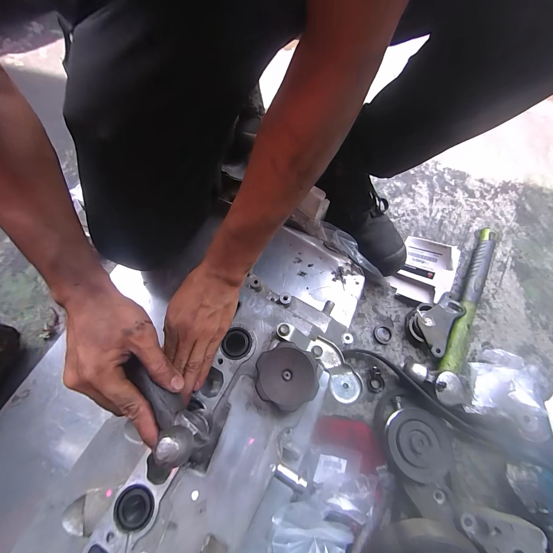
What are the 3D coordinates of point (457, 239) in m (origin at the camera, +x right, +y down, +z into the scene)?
(0.376, -0.077, 0.548)

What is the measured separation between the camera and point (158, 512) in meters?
0.286

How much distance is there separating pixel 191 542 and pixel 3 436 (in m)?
0.322

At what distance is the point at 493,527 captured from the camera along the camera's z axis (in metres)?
0.333

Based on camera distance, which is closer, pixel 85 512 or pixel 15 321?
pixel 85 512

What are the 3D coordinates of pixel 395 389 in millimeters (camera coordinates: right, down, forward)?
(197, 187, 438)

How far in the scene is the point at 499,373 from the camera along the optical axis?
40.0 centimetres

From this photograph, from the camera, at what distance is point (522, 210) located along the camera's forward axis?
58.5 cm

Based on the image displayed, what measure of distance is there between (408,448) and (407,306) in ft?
0.765

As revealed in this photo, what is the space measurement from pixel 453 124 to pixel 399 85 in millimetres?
101

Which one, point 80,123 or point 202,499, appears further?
point 80,123

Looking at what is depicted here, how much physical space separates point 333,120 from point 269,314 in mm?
247

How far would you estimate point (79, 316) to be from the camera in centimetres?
24.8

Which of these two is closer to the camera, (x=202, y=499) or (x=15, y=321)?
(x=202, y=499)

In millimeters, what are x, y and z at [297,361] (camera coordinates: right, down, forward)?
(22, 91, 283)

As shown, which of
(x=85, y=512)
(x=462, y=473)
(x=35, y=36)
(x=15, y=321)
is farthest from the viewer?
(x=35, y=36)

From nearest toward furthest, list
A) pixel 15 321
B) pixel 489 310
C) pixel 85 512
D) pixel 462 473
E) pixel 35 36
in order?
pixel 85 512 → pixel 462 473 → pixel 15 321 → pixel 489 310 → pixel 35 36

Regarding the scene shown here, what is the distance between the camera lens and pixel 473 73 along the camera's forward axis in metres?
0.311

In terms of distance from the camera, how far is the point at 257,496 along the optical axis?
0.848 ft

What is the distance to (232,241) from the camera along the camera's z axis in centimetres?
30.8

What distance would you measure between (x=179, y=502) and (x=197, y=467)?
0.099 ft

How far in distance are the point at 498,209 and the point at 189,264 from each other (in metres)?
0.659

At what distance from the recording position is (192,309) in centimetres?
32.1
